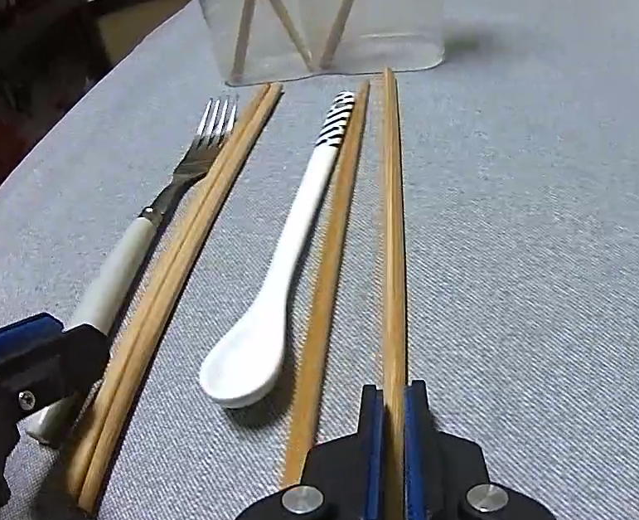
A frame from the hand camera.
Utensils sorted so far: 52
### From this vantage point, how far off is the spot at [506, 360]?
The camera is 130 mm from the spot at [506, 360].

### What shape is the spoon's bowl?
Oval

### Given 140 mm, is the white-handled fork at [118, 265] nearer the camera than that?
no

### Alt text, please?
Gripper picking up a chopstick among cutlery

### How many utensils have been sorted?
52 utensils

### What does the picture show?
A gripper holds a wooden chopstick above a grey cloth where a fork, a white spoon and more chopsticks lie, with a clear container behind them.

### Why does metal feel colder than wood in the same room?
Metal conducts heat away from your skin faster than wood does.

